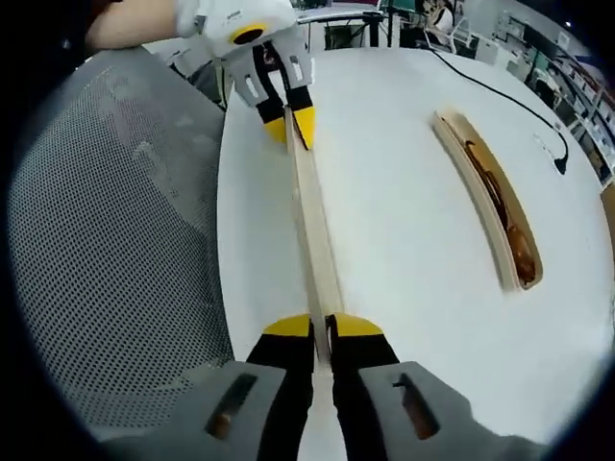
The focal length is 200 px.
(1) Pick the nearer of the spot at x=405, y=310 and the spot at x=450, y=213.
Solution: The spot at x=405, y=310.
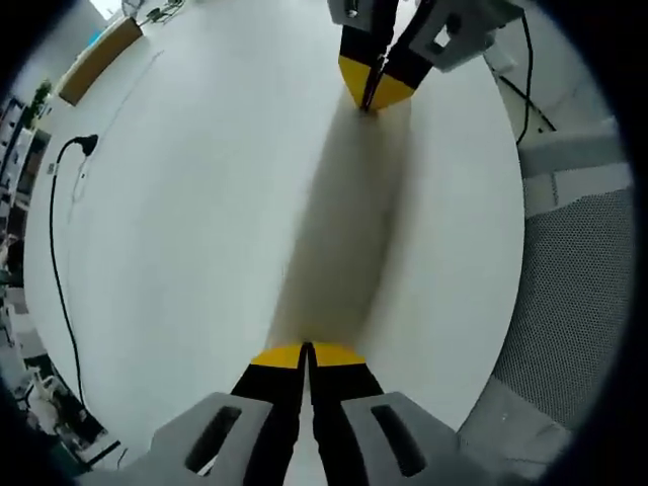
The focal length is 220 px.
(2) Pick the nearer of the spot at x=346, y=70 and the spot at x=170, y=226.
Solution: The spot at x=346, y=70.
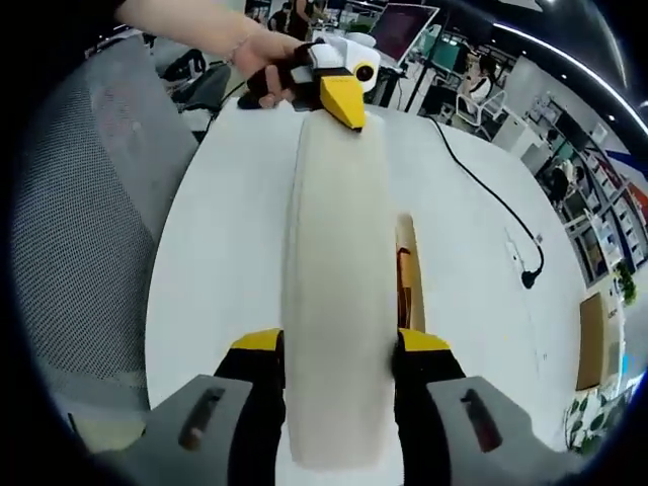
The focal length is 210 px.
(3) Pick the nearer of the white table at x=223, y=253 and the long white lid at x=339, y=284.
Solution: The long white lid.
